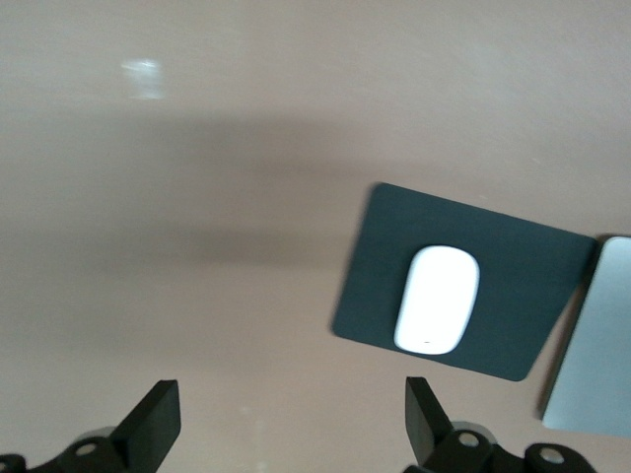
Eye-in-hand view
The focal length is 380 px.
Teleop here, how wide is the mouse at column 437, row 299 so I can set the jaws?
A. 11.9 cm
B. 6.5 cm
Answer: B
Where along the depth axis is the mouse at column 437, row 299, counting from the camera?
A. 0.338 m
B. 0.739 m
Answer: A
